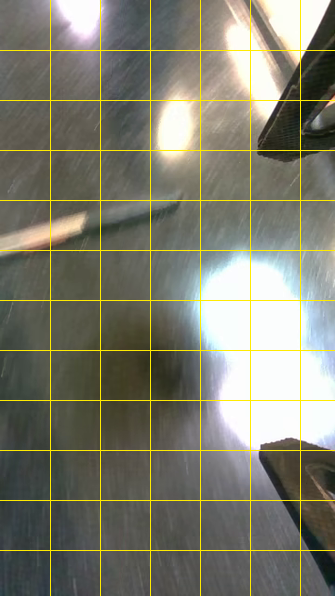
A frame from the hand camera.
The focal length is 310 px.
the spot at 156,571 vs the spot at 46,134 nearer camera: The spot at 156,571
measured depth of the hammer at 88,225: 0.240 m
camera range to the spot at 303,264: 0.244 m
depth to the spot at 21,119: 0.264 m
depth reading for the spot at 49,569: 0.191 m
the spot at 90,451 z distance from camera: 0.207 m
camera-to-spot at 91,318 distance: 0.225 m
